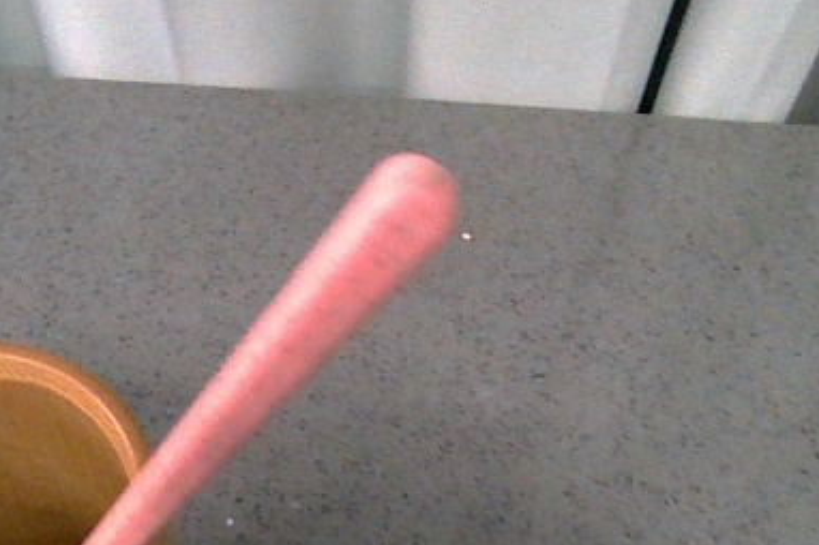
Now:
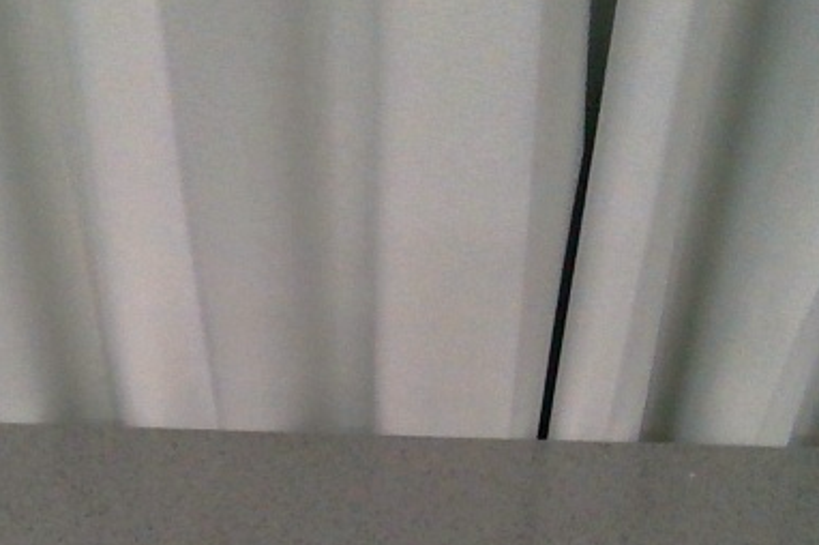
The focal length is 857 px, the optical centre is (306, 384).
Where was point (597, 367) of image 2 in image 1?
[757, 1]
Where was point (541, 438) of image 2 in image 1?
[645, 112]
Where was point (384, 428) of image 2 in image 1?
[420, 87]
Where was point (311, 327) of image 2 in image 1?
out of view
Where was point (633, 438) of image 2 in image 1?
[783, 119]
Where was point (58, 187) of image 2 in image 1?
out of view
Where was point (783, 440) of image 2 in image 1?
out of view
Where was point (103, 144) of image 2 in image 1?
out of view
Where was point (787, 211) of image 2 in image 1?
out of view
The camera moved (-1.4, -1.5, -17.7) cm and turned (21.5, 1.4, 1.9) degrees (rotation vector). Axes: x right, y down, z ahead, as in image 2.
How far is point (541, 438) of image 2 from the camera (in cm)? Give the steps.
Same point in image 1: (645, 112)
Lens distortion: small
With the camera's turn undone = (645, 112) rotated by (-21.5, -1.4, -1.9) degrees = (602, 433)
Parallax in x = 602 - 541 = 61 px
Pixels from centre = 602 - 306 = 296 px
Depth = (focal length * move right - pixels from centre * move ahead) / parallax = (857 * (-1.4) - 296 * (-17.7)) / 61 = (-1199.8 - (-5239.2)) / 61 = 4039.4 / 61 = 66.2 cm
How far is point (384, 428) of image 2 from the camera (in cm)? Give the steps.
Same point in image 1: (420, 87)
Lens distortion: small
With the camera's turn undone = (420, 87) rotated by (-21.5, -1.4, -1.9) degrees = (389, 417)
Parallax in y = 417 - 428 = -11 px
Pixels from centre = 417 - 384 = 33 px
Depth = (focal length * move down - pixels from centre * move ahead) / parallax = (857 * (-1.5) - 33 * (-17.7)) / (-11) = (-1285.5 - (-584.1)) / (-11) = -701.4 / (-11) = 63.8 cm
